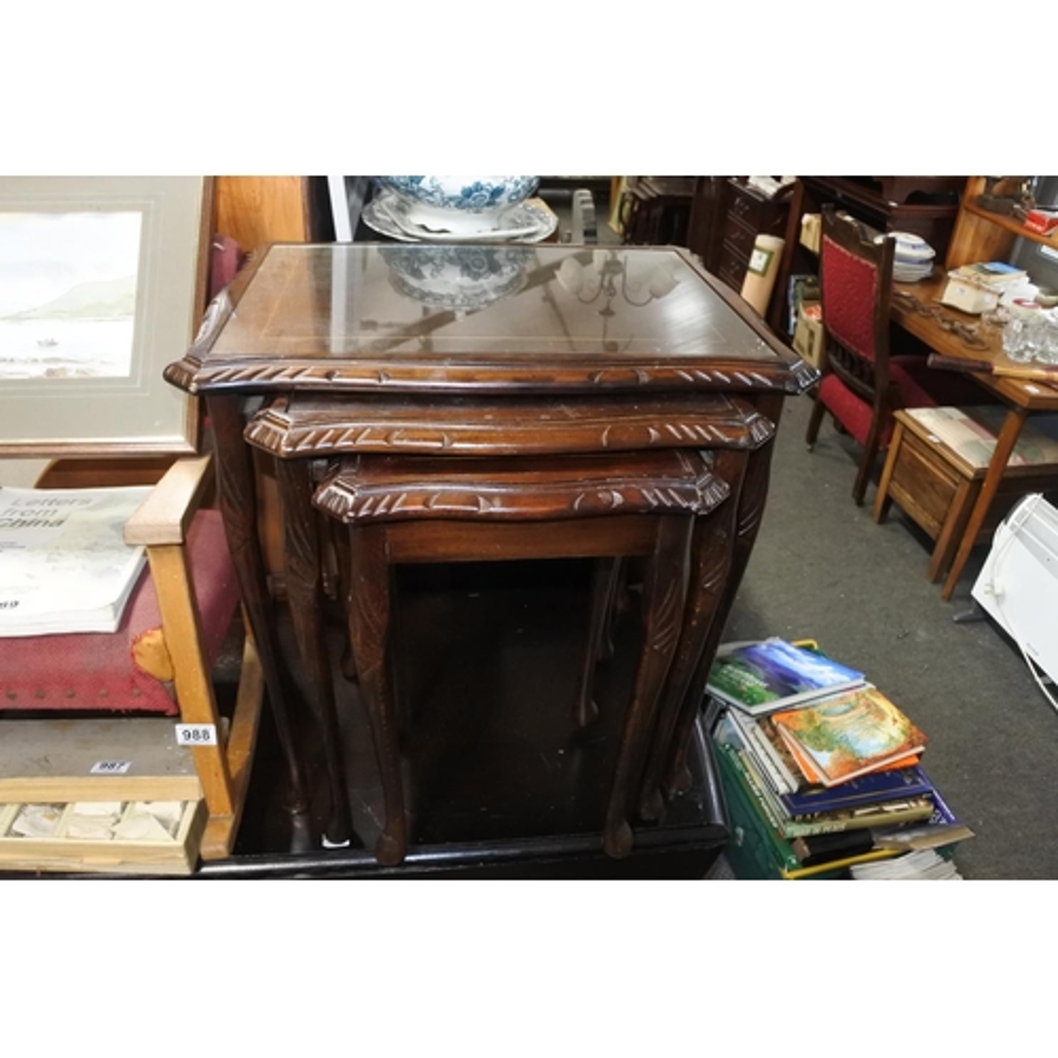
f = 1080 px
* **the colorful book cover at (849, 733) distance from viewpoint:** 1.5 metres
